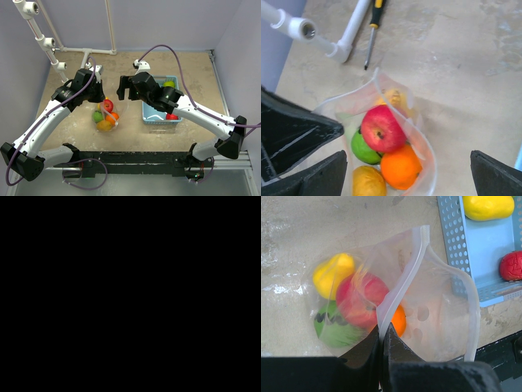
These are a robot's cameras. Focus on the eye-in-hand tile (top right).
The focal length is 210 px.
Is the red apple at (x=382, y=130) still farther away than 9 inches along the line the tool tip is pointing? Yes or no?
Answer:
no
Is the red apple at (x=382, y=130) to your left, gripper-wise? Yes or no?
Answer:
yes
